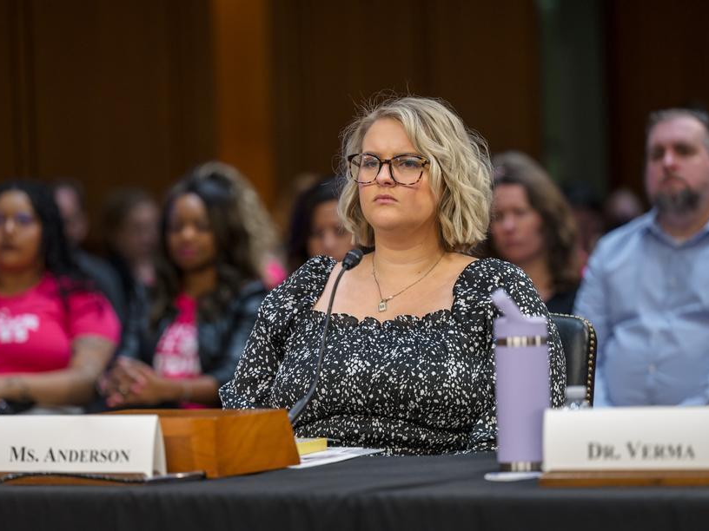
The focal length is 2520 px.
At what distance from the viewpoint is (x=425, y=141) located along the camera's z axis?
17.0 feet

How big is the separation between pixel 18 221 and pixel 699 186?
2.33 m

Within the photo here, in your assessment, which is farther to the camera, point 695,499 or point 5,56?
point 5,56

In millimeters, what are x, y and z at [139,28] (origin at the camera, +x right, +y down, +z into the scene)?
(-1255, -1387, 14677)

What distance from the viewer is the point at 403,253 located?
17.5ft

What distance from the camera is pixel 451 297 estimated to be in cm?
511

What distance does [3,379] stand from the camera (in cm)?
793

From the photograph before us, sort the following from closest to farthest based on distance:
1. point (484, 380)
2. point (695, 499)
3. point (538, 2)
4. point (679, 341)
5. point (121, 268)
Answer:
point (695, 499)
point (484, 380)
point (679, 341)
point (121, 268)
point (538, 2)

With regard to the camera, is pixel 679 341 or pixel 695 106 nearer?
pixel 679 341

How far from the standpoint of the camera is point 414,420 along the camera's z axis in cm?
486

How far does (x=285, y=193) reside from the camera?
1376 cm

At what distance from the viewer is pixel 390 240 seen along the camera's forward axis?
5.34m

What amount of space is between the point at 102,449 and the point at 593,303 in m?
4.58

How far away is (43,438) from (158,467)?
202 mm

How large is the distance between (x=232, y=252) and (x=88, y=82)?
6.03 m

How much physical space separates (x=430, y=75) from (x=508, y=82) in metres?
0.52

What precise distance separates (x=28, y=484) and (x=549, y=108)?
43.8 feet

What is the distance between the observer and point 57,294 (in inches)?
335

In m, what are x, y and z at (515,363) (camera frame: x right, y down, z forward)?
(0.22, 0.13, 3.44)

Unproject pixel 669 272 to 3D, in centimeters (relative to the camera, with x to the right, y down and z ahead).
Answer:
(97, 2, 776)

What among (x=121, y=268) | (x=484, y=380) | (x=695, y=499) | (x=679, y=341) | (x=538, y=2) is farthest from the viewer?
(x=538, y=2)

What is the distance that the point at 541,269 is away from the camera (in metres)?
8.37
